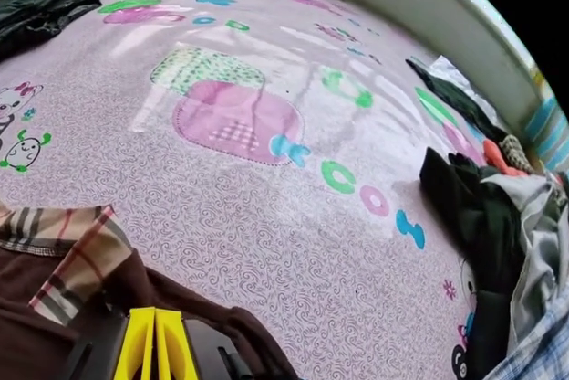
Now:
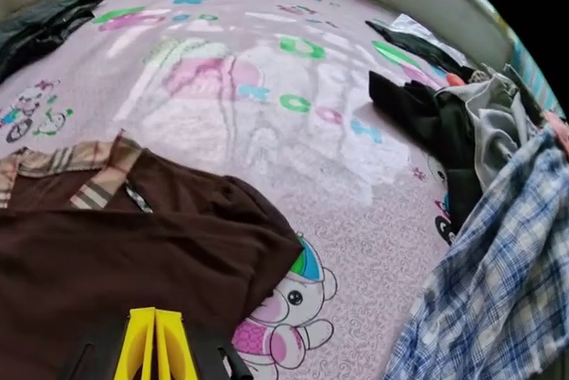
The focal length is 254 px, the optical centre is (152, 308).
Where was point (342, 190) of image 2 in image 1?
[373, 323]
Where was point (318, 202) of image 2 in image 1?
[344, 342]
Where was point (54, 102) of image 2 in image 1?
[31, 119]
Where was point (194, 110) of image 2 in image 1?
[205, 169]
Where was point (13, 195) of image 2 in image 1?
out of view
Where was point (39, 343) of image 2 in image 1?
out of view
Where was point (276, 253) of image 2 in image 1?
out of view
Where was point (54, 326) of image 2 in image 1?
out of view
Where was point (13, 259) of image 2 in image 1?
out of view
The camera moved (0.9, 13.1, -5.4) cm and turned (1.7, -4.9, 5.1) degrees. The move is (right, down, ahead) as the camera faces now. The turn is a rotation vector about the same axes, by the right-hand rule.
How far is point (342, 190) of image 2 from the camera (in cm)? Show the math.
In image 1: (373, 323)
Lens distortion: too large to triangulate
Depth by eye ≈ 22.0 cm
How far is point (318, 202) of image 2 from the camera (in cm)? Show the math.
In image 1: (344, 342)
Lens distortion: too large to triangulate
Depth by eye ≈ 22.4 cm
